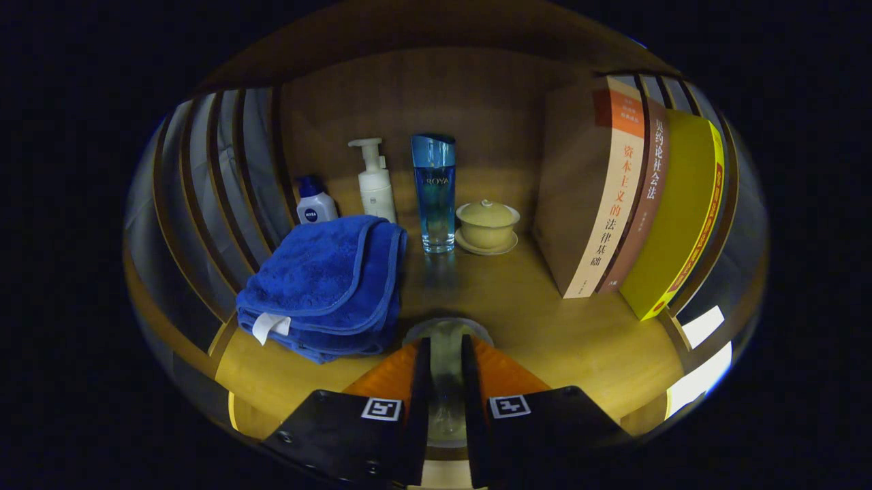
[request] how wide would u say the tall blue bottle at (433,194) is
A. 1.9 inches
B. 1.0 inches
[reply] A.
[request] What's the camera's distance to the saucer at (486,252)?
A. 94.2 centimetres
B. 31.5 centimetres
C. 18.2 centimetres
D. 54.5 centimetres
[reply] B.
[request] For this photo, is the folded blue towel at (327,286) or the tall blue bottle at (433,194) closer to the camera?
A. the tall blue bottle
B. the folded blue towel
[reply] B.
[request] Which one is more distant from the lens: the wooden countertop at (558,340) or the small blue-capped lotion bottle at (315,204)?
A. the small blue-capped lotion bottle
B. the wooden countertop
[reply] A.
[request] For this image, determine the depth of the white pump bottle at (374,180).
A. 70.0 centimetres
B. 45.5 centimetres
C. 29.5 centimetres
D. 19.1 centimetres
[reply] C.
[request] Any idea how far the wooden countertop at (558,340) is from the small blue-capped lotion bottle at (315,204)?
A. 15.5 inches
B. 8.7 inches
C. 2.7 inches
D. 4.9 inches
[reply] A.
